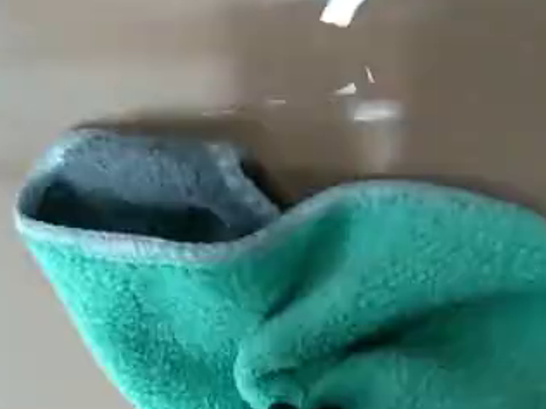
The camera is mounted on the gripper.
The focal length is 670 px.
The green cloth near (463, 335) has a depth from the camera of 135 mm.
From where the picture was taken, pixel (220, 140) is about 146 mm away.
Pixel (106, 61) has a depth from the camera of 143 mm.
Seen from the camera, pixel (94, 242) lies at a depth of 150 mm.
